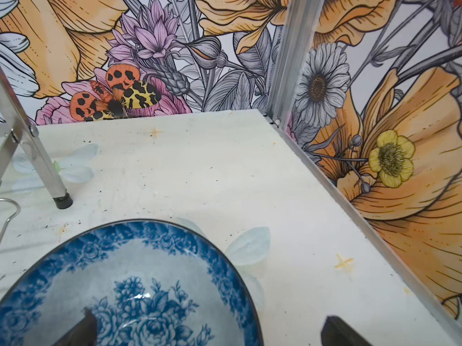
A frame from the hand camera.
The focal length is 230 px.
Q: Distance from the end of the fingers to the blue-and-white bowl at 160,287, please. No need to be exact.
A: 6 cm.
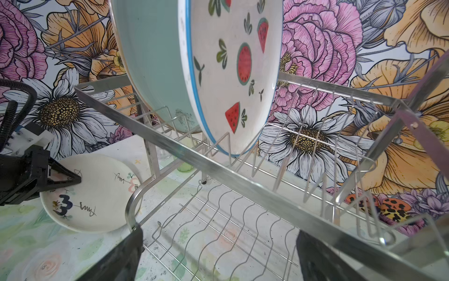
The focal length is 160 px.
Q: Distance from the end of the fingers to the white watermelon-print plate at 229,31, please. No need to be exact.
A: 16 cm.
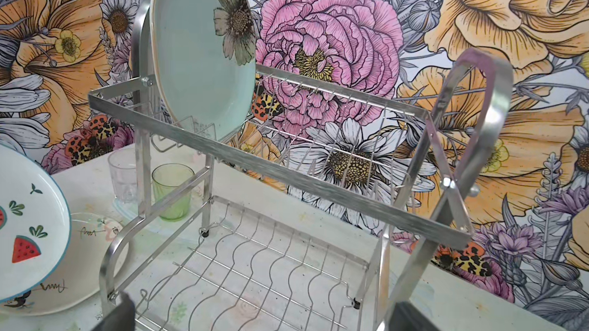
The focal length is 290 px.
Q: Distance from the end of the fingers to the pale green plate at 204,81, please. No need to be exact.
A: 27 cm.
